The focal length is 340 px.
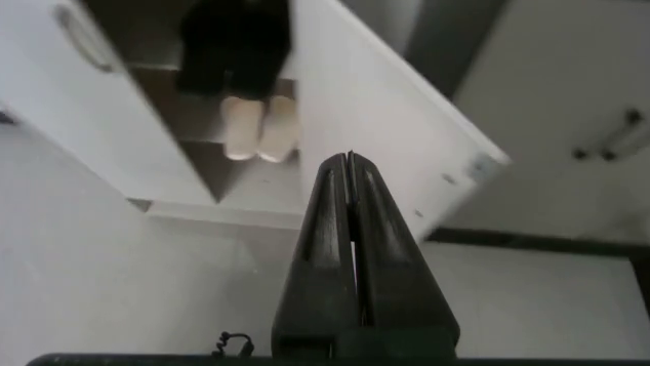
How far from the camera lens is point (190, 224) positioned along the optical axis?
1.116 metres

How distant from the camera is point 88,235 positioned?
1109 millimetres

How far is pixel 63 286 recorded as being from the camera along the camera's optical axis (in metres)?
1.030

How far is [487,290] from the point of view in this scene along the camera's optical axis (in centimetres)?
102.1

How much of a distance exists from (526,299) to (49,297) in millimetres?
1459

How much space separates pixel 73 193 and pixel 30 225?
166mm

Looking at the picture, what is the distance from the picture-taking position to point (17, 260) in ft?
3.530

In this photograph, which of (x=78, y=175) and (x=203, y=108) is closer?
(x=203, y=108)

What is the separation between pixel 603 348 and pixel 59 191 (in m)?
1.818

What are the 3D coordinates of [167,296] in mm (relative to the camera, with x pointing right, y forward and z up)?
(-483, 1009, -348)

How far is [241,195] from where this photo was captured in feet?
3.297

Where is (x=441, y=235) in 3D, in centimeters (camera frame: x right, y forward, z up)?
(37.1, 107.5, -16.8)

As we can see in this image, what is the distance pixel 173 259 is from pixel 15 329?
479 millimetres

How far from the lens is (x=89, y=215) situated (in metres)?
1.141

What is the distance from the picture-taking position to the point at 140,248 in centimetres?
108.2

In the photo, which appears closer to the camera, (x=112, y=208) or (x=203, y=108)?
(x=203, y=108)
